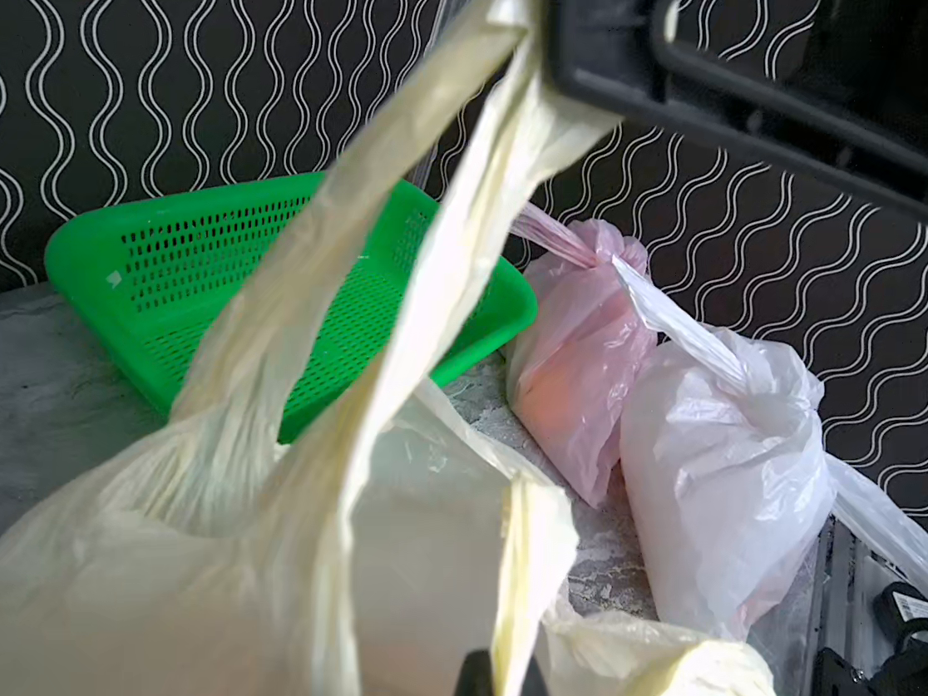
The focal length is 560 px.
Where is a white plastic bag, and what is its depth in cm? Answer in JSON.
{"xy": [725, 463], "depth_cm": 44.0}
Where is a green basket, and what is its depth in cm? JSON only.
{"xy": [149, 265], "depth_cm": 46.7}
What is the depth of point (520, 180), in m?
0.08
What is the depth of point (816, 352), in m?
0.66
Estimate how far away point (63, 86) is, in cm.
43.9
